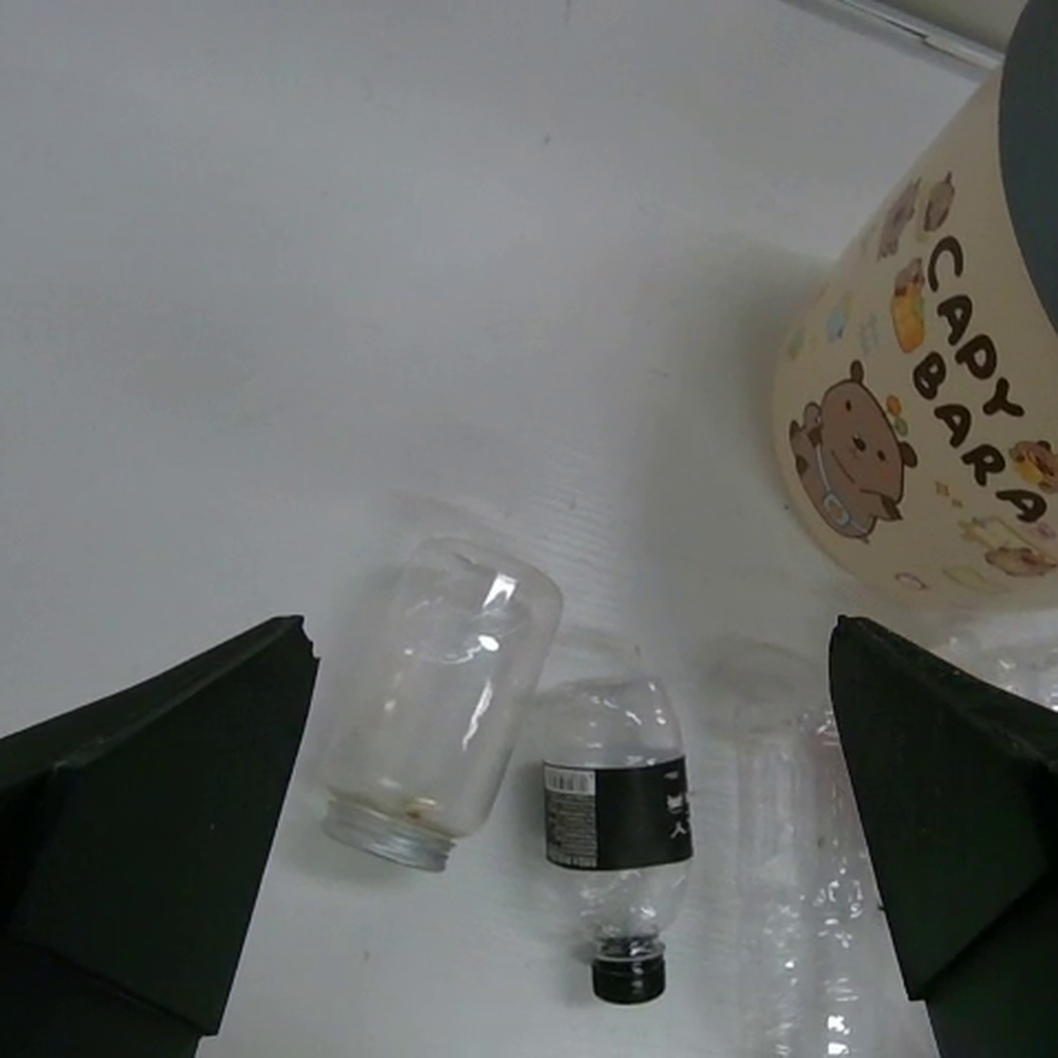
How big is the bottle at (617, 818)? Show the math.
Actual span ≈ 13.5 cm
Edges: (610, 681), (628, 1004)
Apparent span = √((628 − 610)² + (1004 − 681)²) = 324 px
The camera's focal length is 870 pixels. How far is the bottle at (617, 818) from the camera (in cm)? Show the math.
Distance = focal length × actual span ÷ apparent span = 870 × 13.5 ÷ 324 = 36.2 cm
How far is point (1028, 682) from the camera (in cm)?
46.7
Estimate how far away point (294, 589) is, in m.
0.40
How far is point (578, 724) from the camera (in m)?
0.38
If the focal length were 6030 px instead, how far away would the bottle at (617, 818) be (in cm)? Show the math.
Distance = focal length × actual span ÷ apparent span = 6030 × 13.5 ÷ 324 = 251.2 cm
